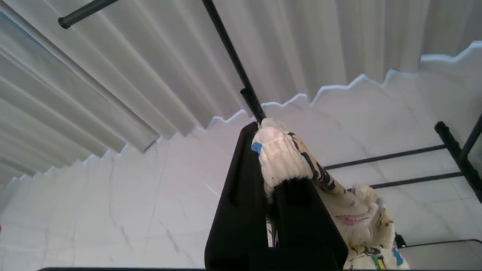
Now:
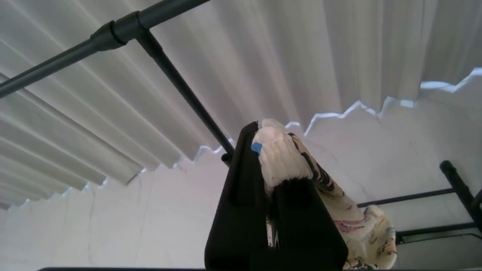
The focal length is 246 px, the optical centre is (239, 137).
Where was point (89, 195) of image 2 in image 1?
[109, 163]
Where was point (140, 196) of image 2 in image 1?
[157, 161]
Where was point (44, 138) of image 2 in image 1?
[74, 102]
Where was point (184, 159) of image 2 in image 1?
[198, 128]
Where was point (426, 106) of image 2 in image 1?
[425, 77]
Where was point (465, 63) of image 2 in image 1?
[462, 35]
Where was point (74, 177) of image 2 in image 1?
[97, 143]
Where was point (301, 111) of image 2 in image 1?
[309, 83]
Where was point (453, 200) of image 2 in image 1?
[444, 154]
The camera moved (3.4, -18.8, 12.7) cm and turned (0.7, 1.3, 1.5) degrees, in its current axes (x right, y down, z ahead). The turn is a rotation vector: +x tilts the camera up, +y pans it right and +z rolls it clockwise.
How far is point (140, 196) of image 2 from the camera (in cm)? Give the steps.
Same point in image 1: (157, 161)
Lens distortion: small
Without the rotation = (157, 161) rotated by (-0.7, -1.3, -1.5) degrees = (151, 166)
Disparity in y = 166 − 196 = -30 px
Pixels from centre = 166 − 137 = 29 px
Depth = (focal length × move down − pixels from centre × move ahead) / disparity = (246 × (-18.8) − 29 × 12.7) / (-30) = (-4624.8 − 368.3) / (-30) = -4993.1 / (-30) = 166.4 cm
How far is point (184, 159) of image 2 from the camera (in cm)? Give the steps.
Same point in image 1: (198, 128)
Lens distortion: small
Without the rotation = (198, 128) rotated by (-0.7, -1.3, -1.5) degrees = (192, 132)
Disparity in y = 132 − 159 = -27 px
Pixels from centre = 132 − 137 = -5 px
Depth = (focal length × move down − pixels from centre × move ahead) / disparity = (246 × (-18.8) − (-5) × 12.7) / (-27) = (-4624.8 − (-63.5)) / (-27) = -4561.3 / (-27) = 168.9 cm
